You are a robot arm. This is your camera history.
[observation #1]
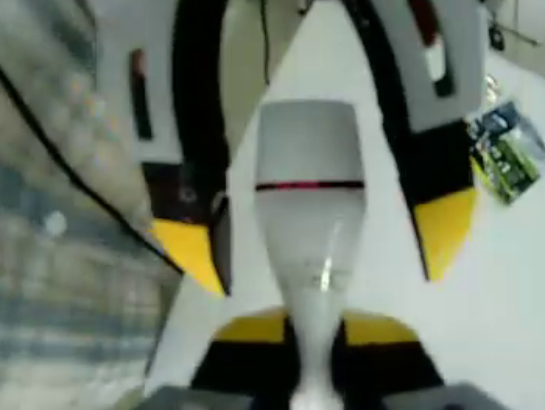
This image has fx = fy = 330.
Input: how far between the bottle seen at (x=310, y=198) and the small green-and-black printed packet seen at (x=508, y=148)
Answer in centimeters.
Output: 36.2
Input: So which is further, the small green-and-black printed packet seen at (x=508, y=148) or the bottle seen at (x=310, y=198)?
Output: small green-and-black printed packet
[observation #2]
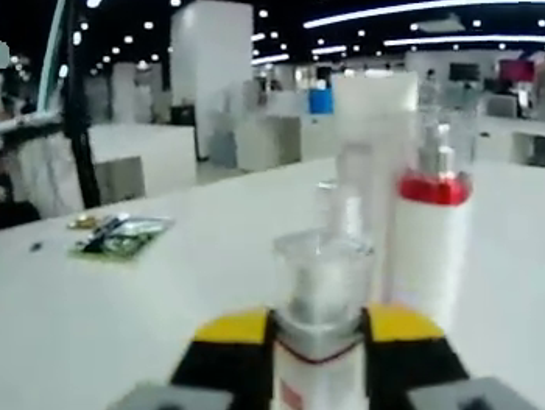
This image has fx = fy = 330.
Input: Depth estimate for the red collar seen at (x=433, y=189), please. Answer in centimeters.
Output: 14.8
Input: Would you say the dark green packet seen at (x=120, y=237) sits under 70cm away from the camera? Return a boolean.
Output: true
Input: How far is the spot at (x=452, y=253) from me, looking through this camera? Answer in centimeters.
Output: 15.1
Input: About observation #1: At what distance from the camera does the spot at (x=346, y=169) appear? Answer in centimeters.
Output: 10.9
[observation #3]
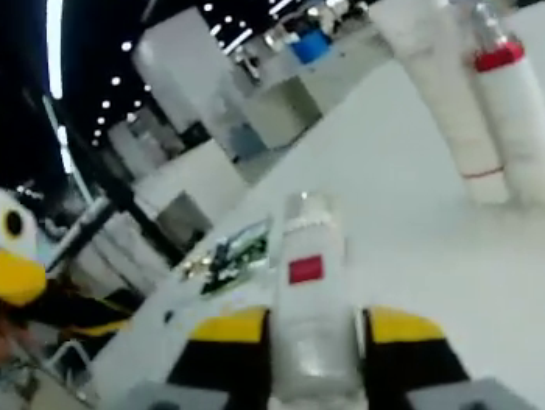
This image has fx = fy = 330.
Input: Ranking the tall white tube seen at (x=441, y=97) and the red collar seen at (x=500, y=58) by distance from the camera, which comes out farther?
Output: tall white tube
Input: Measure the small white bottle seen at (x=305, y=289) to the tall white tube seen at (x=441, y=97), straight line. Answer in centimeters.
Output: 16.5
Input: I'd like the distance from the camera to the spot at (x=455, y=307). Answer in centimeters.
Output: 18.6
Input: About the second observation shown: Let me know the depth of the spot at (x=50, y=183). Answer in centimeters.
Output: 98.0
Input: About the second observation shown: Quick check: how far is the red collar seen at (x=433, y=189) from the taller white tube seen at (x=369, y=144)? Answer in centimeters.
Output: 4.9
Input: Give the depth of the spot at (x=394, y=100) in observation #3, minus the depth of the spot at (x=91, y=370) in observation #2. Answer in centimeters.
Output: 39.7
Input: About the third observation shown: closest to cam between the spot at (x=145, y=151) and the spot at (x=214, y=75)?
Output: spot at (x=214, y=75)
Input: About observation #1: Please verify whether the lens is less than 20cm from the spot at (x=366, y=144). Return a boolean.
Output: false
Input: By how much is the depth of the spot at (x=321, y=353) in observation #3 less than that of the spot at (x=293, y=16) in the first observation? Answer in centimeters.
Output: 138.8
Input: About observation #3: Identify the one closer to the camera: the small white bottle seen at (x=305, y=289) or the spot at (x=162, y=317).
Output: small white bottle seen at (x=305, y=289)
